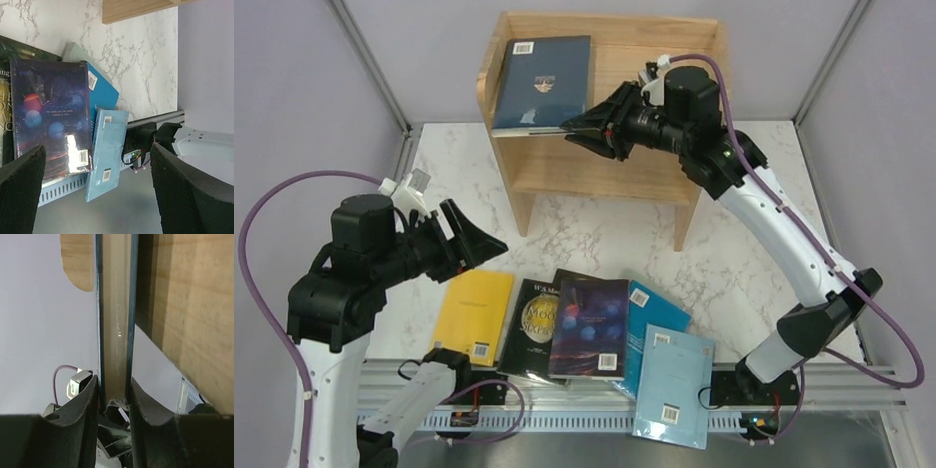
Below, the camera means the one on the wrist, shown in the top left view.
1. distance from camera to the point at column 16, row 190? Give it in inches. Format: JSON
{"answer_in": 3.7}
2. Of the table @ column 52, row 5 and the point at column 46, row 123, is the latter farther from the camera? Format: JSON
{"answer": false}
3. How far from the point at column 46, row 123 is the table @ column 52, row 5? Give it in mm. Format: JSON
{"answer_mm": 257}
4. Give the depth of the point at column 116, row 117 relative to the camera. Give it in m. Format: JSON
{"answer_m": 0.598}
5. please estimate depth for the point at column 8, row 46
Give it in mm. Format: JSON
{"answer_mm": 418}
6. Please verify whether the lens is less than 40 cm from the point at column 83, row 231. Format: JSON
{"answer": false}
